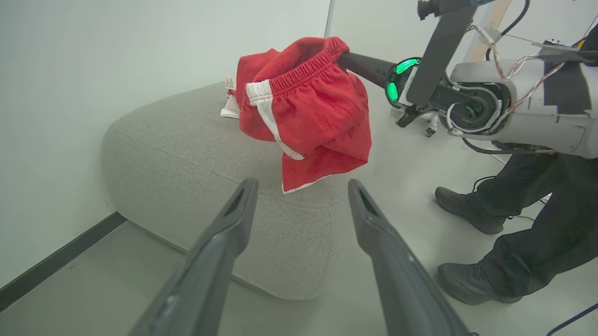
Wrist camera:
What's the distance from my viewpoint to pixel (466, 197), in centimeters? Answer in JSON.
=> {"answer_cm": 91.0}
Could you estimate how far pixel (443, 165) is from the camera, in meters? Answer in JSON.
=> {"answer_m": 1.257}
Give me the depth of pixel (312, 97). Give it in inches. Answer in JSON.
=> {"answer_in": 9.8}
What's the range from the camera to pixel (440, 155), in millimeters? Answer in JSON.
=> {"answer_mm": 1356}
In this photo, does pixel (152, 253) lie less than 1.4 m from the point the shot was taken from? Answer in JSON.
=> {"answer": true}
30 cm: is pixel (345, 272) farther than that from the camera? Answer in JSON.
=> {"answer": true}
